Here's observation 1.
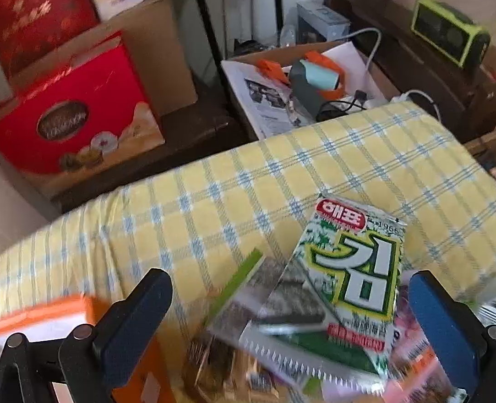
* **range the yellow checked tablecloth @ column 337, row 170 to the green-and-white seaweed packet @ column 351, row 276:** 11.9 cm
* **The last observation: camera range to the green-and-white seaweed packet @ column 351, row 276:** 15.7 cm
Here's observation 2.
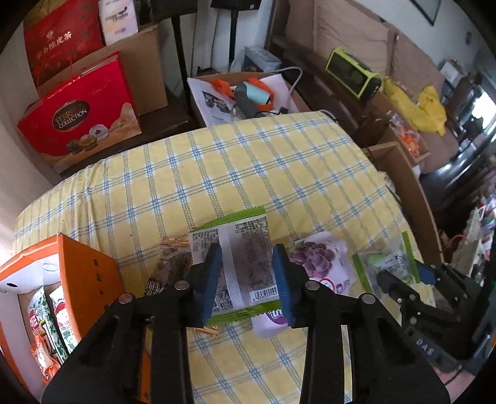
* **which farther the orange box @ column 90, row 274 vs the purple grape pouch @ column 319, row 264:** The purple grape pouch
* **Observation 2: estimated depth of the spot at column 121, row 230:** 16.3 cm
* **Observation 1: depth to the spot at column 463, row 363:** 5.1 cm
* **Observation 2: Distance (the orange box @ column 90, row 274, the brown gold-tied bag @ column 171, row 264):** 6.7 cm
